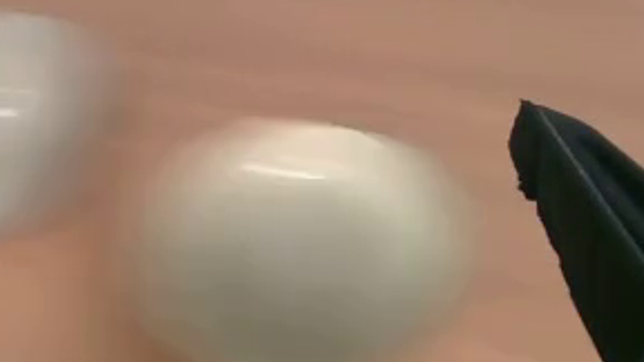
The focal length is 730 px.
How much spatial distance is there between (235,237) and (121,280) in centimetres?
6.0

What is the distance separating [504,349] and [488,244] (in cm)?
5.9

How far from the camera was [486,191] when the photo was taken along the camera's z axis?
0.388 metres

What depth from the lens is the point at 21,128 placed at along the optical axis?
43.7cm

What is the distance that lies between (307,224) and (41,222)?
0.462 ft

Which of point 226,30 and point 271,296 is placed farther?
point 226,30

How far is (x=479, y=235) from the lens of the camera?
0.365 metres

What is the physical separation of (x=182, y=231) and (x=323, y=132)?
0.092m

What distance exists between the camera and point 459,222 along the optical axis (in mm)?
371

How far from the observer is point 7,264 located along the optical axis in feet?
1.146

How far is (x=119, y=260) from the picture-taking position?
0.353 meters

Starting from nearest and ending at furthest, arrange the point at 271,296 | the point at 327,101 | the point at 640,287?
the point at 640,287 → the point at 271,296 → the point at 327,101

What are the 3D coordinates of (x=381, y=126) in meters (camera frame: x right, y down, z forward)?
(0.032, -0.032, 0.433)

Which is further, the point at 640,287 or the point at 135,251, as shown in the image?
the point at 135,251

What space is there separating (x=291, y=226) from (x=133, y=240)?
80 mm

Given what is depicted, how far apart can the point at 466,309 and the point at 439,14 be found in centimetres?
26.0

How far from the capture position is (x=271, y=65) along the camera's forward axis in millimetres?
484

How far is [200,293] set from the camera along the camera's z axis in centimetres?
33.7

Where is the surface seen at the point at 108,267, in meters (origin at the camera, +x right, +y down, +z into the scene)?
(-0.105, 0.043, 0.349)

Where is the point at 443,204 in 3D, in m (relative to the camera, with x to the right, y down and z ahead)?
(0.058, 0.011, 0.381)

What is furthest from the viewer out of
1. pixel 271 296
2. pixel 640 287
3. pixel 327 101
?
pixel 327 101

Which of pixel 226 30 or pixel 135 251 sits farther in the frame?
pixel 226 30

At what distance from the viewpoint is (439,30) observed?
0.511 meters
